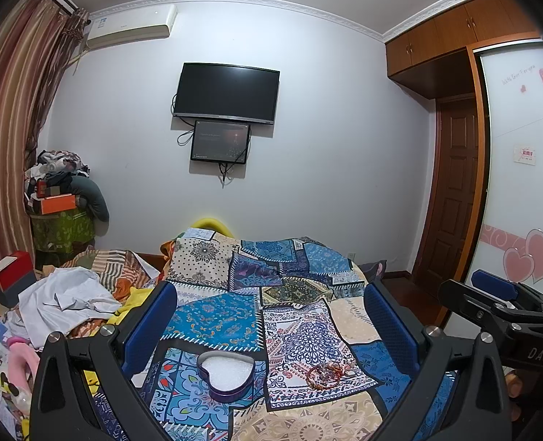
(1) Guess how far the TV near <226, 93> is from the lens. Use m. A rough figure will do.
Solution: 1.4 m
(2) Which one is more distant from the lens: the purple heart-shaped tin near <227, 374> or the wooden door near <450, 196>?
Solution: The wooden door
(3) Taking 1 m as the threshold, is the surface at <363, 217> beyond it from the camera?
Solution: Yes
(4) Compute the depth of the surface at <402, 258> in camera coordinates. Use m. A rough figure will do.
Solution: 2.1 m
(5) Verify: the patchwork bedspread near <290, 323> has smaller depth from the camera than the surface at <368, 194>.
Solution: Yes
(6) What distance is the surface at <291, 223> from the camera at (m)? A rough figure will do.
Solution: 1.8 m
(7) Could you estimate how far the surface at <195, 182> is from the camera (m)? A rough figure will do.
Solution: 1.6 m
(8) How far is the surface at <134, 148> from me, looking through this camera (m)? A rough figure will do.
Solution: 1.4 m
